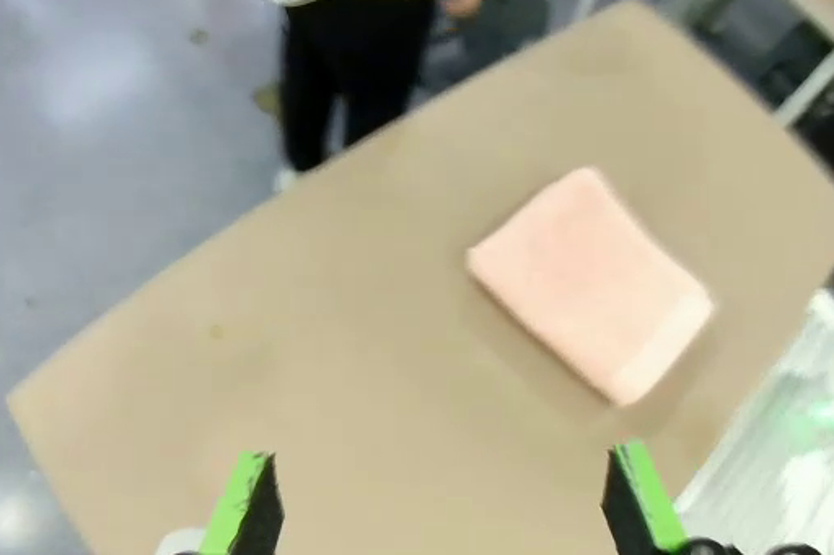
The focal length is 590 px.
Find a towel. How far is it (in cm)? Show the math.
Position in the image: (574, 267)
Edge pixels: (522, 208), (667, 369)
Span in the image = sqrt((667 - 522)**2 + (369 - 208)**2) = 217 px
Actual span ~ 24.9 cm
Distance = focal length * actual span / span in the image = 590 * 24.9 / 217 = 67.7 cm
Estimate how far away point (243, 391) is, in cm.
60.1
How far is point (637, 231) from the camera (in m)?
0.695
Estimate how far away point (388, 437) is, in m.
0.611
